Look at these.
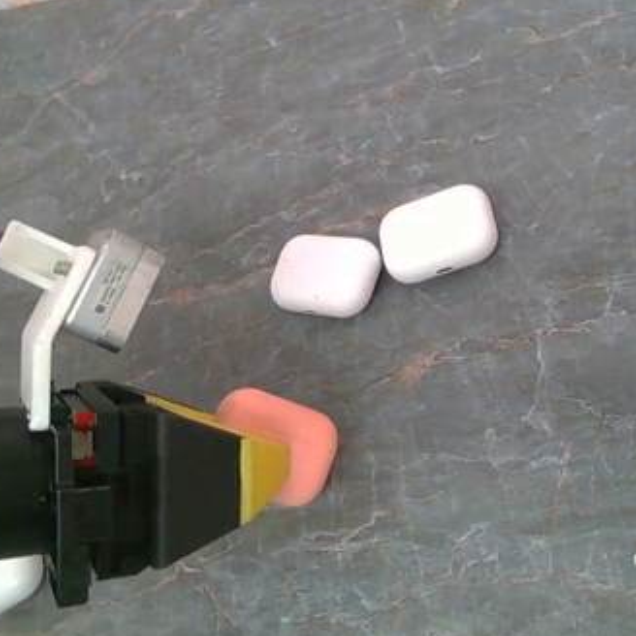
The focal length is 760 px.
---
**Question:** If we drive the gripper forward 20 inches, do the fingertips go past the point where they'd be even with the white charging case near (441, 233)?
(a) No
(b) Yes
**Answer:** b

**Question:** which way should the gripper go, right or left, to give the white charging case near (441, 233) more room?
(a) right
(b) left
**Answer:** b

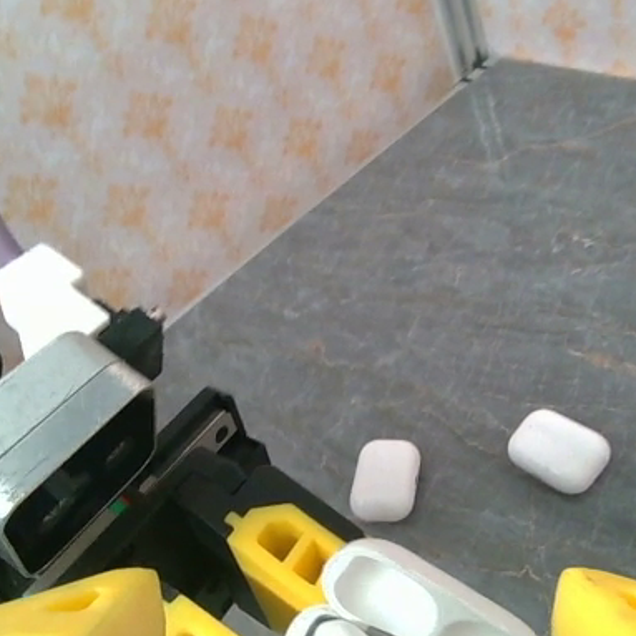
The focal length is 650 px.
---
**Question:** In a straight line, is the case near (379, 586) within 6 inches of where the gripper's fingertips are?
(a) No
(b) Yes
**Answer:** b

